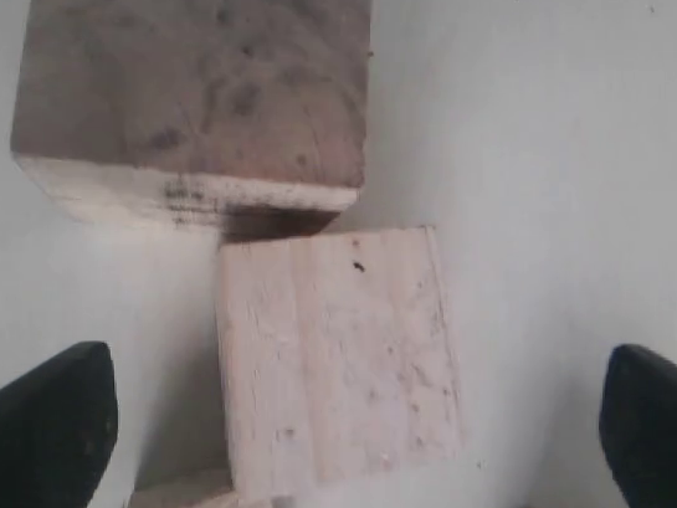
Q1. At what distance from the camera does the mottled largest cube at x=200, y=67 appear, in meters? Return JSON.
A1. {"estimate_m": 0.140}

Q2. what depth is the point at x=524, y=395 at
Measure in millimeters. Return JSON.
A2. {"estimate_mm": 234}

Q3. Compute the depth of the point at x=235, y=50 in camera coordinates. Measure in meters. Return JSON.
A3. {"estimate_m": 0.142}

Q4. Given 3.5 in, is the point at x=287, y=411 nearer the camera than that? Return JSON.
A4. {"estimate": false}

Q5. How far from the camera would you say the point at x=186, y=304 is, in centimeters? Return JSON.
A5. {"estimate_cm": 21.2}

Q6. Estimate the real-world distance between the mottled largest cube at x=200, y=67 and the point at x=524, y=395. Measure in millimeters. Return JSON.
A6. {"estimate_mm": 169}

